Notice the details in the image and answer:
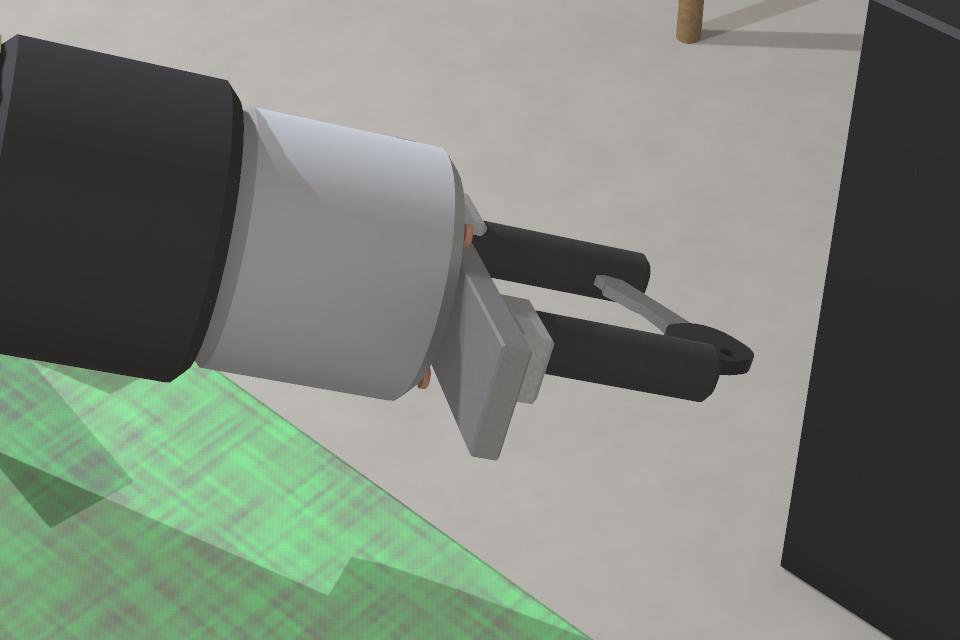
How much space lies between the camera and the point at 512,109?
2.08 metres

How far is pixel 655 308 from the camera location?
1.422 ft

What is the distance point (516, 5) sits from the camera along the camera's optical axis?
7.262ft

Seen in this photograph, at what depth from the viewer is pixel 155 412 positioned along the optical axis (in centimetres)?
60.1

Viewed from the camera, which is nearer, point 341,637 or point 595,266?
point 595,266

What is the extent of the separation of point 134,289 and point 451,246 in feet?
0.21

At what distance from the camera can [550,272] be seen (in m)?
0.44

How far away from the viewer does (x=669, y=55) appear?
2142mm

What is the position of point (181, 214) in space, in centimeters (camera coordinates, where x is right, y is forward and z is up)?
(-5.7, 36.6, 2.0)

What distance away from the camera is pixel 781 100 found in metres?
2.08

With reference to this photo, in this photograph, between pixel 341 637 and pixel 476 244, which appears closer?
pixel 476 244

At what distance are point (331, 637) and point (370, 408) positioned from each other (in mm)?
1224

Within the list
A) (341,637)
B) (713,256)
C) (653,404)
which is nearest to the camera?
(341,637)

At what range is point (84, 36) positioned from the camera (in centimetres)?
217.9

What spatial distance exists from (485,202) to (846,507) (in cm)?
59.5

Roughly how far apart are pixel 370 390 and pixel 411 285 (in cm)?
2.9

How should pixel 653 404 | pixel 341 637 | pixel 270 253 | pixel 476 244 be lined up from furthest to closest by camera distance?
pixel 653 404 > pixel 341 637 > pixel 476 244 > pixel 270 253

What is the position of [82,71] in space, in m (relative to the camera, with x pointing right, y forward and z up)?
(-0.077, 0.372, 0.048)

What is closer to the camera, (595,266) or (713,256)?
(595,266)

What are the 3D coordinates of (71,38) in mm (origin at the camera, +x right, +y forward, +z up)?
(-462, 2177, 318)

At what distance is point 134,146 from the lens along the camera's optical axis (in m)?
0.37
